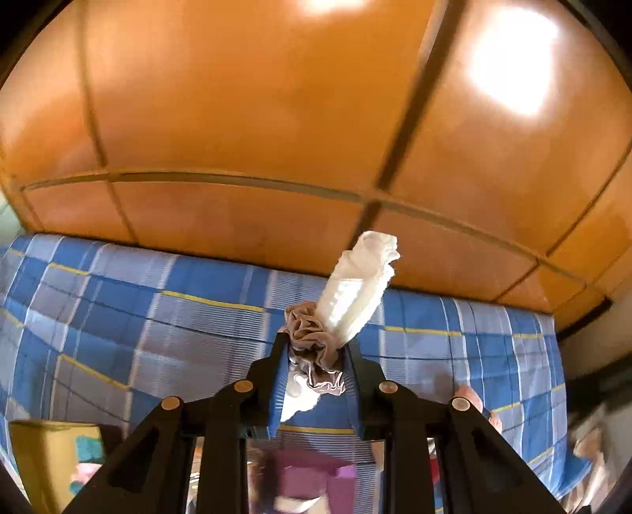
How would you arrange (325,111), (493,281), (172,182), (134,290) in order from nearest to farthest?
(325,111), (172,182), (134,290), (493,281)

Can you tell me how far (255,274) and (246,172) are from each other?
0.559 ft

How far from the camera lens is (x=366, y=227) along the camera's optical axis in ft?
1.042

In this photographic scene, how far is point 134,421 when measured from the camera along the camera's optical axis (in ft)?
0.709

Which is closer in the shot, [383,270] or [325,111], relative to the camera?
[383,270]

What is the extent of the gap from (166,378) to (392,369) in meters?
0.325

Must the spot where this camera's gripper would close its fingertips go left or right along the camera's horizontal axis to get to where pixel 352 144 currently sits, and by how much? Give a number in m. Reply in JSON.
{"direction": "right", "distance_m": 0.040}

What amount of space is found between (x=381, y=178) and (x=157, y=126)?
0.878 feet

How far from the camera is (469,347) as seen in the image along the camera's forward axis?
37.8 centimetres

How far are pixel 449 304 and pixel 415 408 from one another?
0.429 m

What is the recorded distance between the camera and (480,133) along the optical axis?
0.179 meters

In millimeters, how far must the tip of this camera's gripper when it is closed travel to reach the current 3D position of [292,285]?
253

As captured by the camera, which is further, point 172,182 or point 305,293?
point 305,293

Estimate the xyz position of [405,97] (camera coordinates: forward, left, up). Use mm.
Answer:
(168, -85, 166)

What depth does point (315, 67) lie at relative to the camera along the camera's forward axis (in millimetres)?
154

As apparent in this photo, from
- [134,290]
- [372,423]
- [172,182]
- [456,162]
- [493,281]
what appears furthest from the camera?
[493,281]

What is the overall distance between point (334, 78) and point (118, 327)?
42.5 centimetres

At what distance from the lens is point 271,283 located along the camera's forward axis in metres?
0.374

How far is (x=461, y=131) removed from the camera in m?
0.184

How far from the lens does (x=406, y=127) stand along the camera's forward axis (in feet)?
0.642

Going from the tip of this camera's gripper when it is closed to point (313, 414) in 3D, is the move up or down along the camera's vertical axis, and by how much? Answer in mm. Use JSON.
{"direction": "down", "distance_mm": 144}

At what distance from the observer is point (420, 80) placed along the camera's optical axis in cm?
15.1

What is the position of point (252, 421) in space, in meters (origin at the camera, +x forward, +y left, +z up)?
(0.065, 0.019, -0.045)

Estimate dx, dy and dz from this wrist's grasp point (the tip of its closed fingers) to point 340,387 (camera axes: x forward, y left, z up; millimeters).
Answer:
(-16, -14, -22)

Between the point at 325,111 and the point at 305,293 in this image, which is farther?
the point at 305,293

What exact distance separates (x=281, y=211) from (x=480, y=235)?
29.5 cm

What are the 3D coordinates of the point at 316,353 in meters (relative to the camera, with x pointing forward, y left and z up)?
(0.113, -0.001, -0.037)
